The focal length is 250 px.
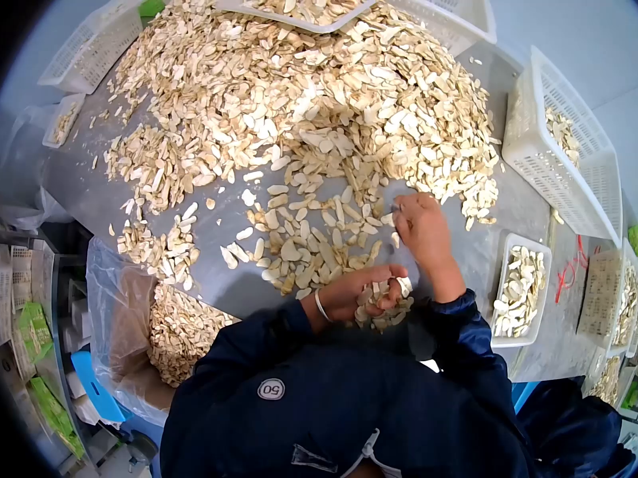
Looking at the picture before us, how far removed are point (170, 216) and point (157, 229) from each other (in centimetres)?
4.3

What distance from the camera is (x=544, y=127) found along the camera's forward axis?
278 mm

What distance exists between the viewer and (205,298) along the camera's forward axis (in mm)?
417

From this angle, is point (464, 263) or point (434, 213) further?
point (464, 263)

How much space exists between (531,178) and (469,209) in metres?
0.26

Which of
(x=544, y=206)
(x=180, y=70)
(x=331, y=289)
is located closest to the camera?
(x=331, y=289)

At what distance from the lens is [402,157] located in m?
0.42

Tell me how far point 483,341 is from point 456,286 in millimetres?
109

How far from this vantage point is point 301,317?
1.194 ft

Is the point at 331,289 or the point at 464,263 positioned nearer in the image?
the point at 331,289

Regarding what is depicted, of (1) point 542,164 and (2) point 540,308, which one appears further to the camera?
(2) point 540,308

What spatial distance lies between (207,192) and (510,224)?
0.68m

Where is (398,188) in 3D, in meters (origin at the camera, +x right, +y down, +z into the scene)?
(0.152, -0.099, 0.447)

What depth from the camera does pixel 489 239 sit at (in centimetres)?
45.0

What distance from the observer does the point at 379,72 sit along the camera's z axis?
329 mm

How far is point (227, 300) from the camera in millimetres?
414

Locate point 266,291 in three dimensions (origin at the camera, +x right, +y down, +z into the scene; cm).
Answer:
(-9.3, 9.2, 41.8)

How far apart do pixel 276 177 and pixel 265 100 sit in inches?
5.89

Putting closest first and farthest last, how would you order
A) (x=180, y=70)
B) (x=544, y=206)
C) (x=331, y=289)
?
1. (x=331, y=289)
2. (x=180, y=70)
3. (x=544, y=206)

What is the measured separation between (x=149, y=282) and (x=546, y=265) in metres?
1.19

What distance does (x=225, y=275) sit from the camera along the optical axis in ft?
1.38

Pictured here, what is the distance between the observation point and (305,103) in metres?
0.37

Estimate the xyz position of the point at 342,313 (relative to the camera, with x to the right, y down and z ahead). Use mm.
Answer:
(35, 115, 365)
